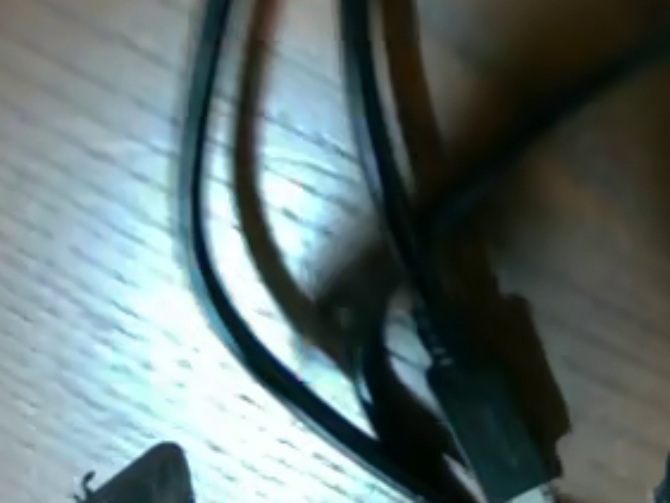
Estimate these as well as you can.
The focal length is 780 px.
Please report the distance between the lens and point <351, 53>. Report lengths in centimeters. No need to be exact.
10 cm
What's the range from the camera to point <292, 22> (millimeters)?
99 mm
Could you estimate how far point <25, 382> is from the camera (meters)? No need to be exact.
0.13 m
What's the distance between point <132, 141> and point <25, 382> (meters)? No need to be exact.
0.05 m
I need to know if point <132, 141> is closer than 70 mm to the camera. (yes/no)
no
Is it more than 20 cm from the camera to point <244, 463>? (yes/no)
no
